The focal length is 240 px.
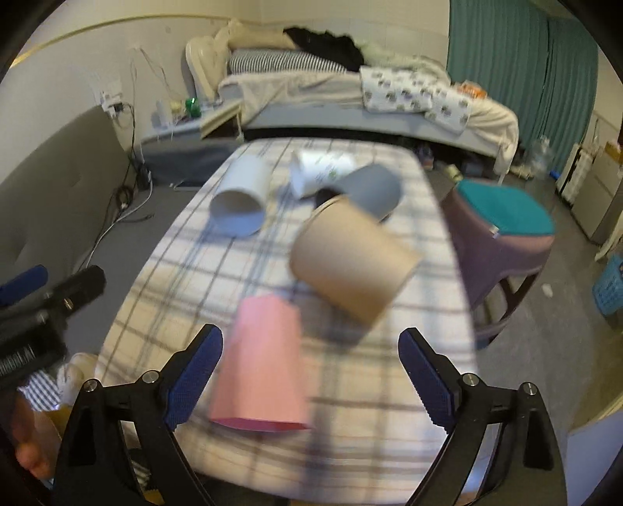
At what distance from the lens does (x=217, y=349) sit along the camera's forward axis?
10.1cm

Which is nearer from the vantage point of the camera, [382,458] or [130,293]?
[382,458]

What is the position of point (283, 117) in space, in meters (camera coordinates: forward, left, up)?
(1.258, 0.167, 0.869)

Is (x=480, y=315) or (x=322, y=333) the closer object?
(x=322, y=333)

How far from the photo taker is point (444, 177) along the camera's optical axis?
1.37 m

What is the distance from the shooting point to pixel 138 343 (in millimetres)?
196

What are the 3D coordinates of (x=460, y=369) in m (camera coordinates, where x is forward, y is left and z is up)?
(0.174, -0.137, -0.100)

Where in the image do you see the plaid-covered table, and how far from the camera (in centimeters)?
(183,273), 25.9 centimeters

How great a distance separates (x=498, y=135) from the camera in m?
1.03

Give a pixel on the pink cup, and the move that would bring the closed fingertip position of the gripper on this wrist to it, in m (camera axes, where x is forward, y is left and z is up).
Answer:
(261, 364), offset (0.006, 0.031, -0.026)

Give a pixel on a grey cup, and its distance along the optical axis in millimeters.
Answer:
(373,191), 252 millimeters

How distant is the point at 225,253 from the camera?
277mm

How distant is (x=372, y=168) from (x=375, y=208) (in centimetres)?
5.8

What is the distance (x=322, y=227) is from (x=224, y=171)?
1.077ft

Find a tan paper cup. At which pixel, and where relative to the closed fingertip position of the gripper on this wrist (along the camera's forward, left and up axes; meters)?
(353,259), offset (0.045, -0.030, 0.038)

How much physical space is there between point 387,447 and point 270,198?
1.117 feet

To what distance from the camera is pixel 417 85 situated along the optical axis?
39.83 inches

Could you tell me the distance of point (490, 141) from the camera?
106.6 cm

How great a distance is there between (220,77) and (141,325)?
1686 millimetres

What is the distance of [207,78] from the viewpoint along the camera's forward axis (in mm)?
1087

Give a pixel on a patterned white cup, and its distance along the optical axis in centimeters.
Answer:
[319, 172], 30.6 centimeters

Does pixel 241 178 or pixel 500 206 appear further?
pixel 500 206
